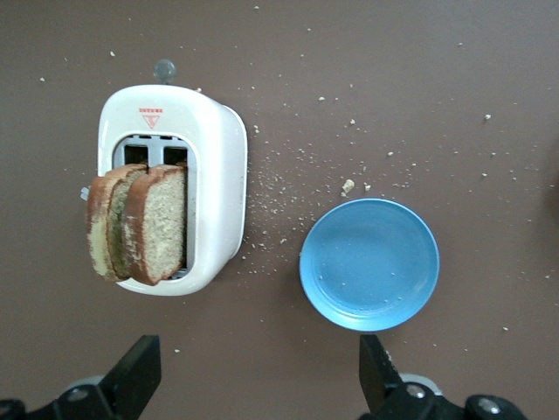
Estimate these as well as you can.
<question>Okay so which is closer to the fingers, the bread @ column 109, row 188 or the blue plate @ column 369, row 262?</question>
<answer>the bread</answer>
